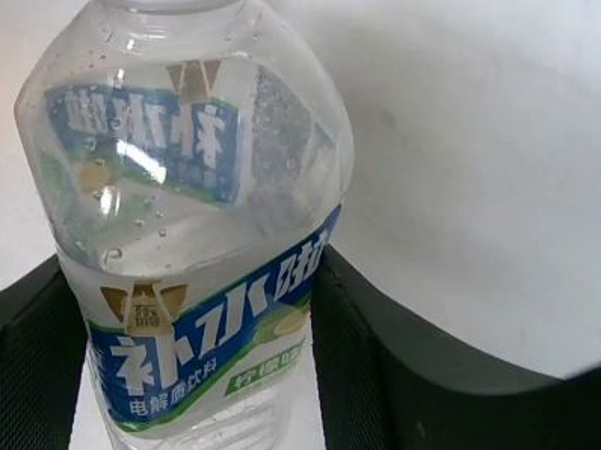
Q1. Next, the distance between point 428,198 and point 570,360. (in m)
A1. about 0.094 meters

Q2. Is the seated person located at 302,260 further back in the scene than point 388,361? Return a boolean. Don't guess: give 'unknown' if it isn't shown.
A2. unknown

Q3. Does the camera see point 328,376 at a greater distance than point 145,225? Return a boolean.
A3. true

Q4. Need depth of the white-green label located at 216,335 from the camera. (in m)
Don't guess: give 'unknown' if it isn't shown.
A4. about 0.113 meters

